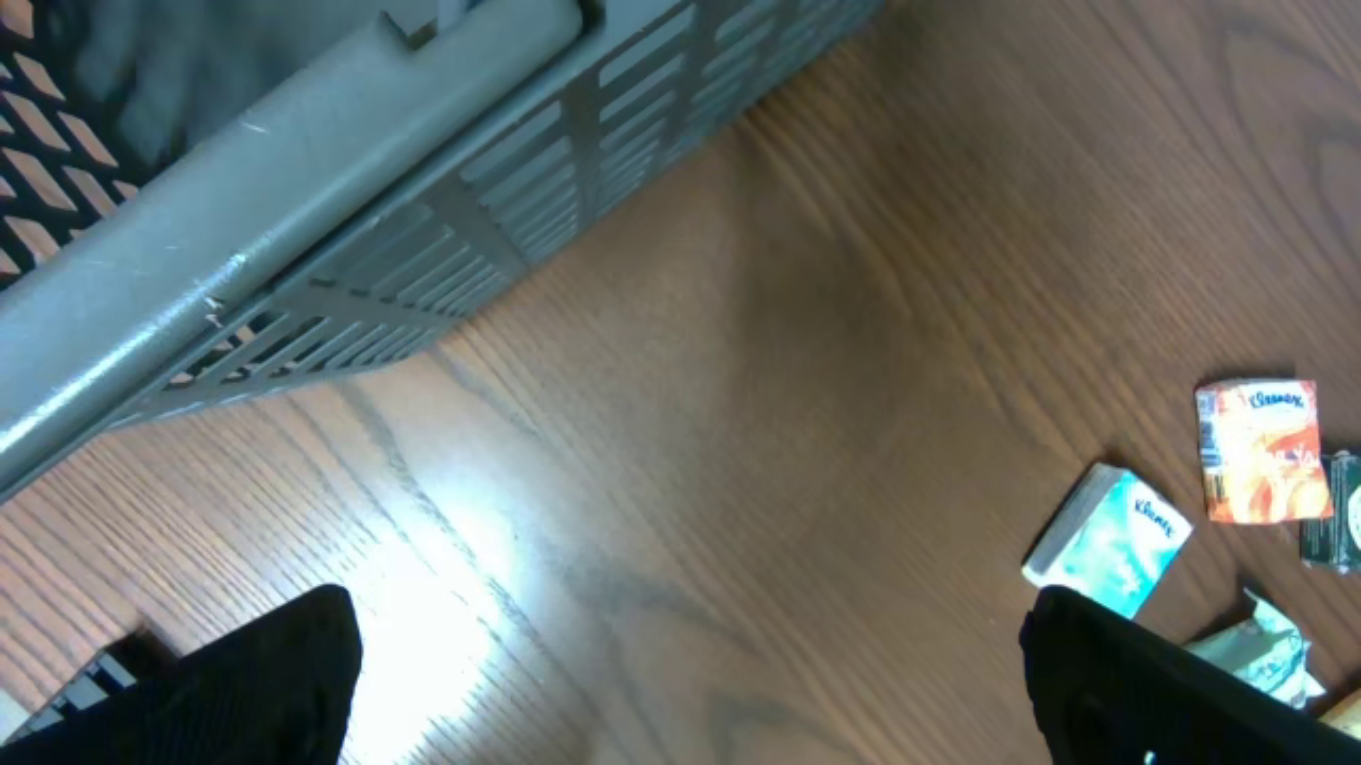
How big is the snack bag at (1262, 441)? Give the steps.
Actual size ≈ 7.4 cm
Edges: (1257, 380), (1270, 522)
Size in pixels = sqrt((1270 - 1257)^2 + (522 - 380)^2) = 143 px
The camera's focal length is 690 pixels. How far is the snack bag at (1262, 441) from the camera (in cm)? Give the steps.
Depth = focal length * actual size / size in pixels = 690 * 7.4 / 143 = 35.7 cm
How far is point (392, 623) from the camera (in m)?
0.345
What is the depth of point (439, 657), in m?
0.347
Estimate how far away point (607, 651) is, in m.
0.353
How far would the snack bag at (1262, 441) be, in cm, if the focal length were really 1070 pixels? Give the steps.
Depth = focal length * actual size / size in pixels = 1070 * 7.4 / 143 = 55.4 cm
